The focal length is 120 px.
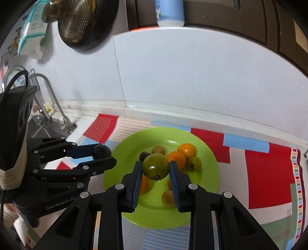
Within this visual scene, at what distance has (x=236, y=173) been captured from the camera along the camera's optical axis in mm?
199

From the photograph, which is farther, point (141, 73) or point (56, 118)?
point (56, 118)

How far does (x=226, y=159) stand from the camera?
0.227m

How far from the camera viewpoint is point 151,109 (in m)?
0.305

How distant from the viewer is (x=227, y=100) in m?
0.222

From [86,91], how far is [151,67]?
0.253 meters

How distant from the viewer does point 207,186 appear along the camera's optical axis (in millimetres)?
177

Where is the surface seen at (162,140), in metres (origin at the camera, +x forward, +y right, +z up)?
(0.266, 0.015, -0.020)

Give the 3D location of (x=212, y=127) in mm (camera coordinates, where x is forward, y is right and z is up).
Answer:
(265, 137, 13)

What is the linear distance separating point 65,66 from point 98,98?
19.7 centimetres

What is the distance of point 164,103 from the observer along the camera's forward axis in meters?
0.286

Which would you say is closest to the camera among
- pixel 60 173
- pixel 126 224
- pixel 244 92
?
pixel 60 173

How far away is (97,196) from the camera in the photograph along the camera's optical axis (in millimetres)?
66

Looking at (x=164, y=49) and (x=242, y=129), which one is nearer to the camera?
(x=164, y=49)

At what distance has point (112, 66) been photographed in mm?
250

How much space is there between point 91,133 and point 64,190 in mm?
256

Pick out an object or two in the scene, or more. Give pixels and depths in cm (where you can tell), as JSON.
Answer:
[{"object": "colourful mat", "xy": [265, 173]}, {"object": "dark pan", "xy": [88, 25]}, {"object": "green plate", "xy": [207, 173], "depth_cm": 19.5}, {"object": "small green tomato", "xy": [194, 163], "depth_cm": 19.9}, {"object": "tap", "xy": [55, 98]}, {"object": "bottle", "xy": [169, 13]}]

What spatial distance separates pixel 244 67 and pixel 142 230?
347mm
